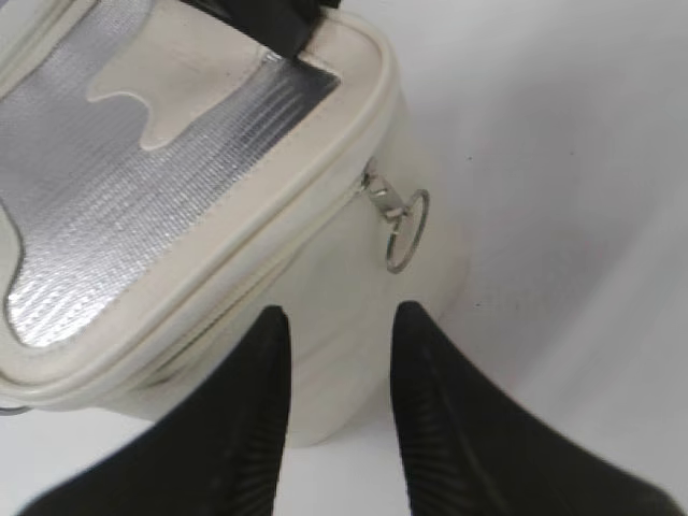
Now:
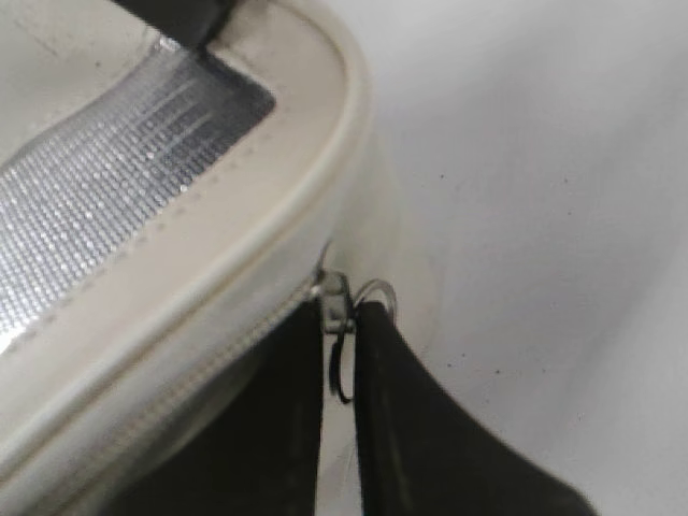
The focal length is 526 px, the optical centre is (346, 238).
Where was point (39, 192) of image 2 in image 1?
[202, 148]
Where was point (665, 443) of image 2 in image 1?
[657, 357]
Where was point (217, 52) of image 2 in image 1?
[305, 58]
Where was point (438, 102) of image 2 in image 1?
[460, 108]
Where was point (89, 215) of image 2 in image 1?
[233, 155]
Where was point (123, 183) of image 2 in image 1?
[251, 137]
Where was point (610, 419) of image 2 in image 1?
[610, 342]
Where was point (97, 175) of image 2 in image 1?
[235, 134]
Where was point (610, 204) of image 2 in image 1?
[604, 175]
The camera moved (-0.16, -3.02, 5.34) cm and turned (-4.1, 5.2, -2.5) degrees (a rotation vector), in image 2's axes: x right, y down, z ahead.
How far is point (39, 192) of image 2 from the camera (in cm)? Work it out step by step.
Same point in image 1: (202, 148)
Lens distortion: small
With the camera's turn undone = (202, 148) rotated by (4.1, -5.2, 2.5) degrees = (152, 98)
Disparity in x = 152 - 39 = 113 px
Pixels from centre = 152 - 346 = -194 px
Depth = (focal length * move right - pixels from centre * move ahead) / disparity = (526 * (-0.16) - (-194) * 5.34) / 113 = (-84.16 - (-1035.96)) / 113 = 951.8 / 113 = 8.4 cm
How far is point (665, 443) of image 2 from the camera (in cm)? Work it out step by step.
Same point in image 1: (657, 357)
Lens distortion: small
With the camera's turn undone = (657, 357) rotated by (4.1, -5.2, 2.5) degrees = (588, 325)
Disparity in y = 325 - 443 = -118 px
Pixels from centre = 325 - 238 = 87 px
Depth = (focal length * move down - pixels from centre * move ahead) / disparity = (526 * (-3.02) - 87 * 5.34) / (-118) = (-1588.52 - 464.58) / (-118) = -2053.1 / (-118) = 17.4 cm
